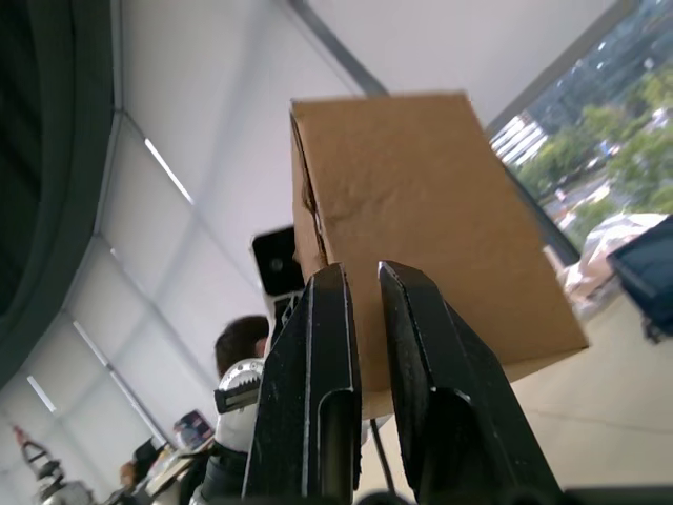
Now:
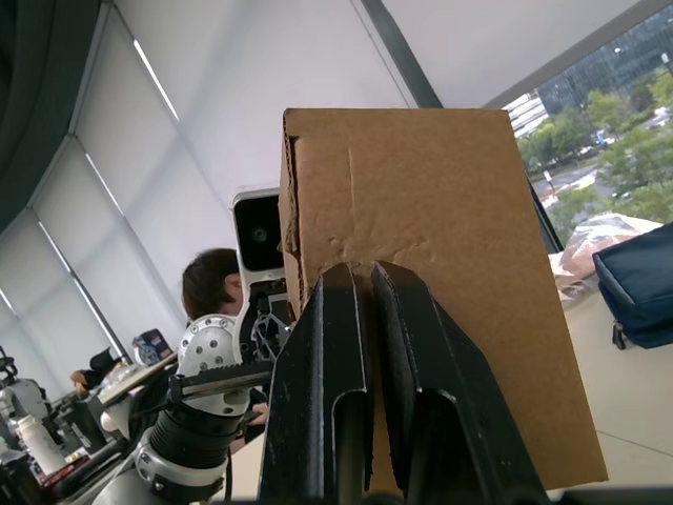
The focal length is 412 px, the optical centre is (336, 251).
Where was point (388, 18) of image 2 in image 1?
[370, 77]
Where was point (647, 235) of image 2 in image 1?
[654, 228]
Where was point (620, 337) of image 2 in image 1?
[650, 332]
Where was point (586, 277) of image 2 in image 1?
[606, 280]
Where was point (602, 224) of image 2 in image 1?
[612, 227]
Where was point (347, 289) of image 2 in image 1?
on the gripper
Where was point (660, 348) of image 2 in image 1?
out of view
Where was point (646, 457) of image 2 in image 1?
out of view
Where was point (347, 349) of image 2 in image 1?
on the gripper
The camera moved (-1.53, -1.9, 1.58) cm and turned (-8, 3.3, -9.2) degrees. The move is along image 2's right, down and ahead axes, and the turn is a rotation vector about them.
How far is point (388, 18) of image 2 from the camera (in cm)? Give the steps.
Match in image 1: (370, 77)
Lens distortion: small
With the camera's turn undone = (370, 77) rotated by (8, -3.3, 9.2) degrees = (382, 12)
Shift in x = 382 − 388 = -6 px, too small to triangulate
Depth ≈ 106.4 cm
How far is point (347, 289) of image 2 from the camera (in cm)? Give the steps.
Match in image 1: it moves with the camera, so can't triangulate
Depth ≈ 8.1 cm
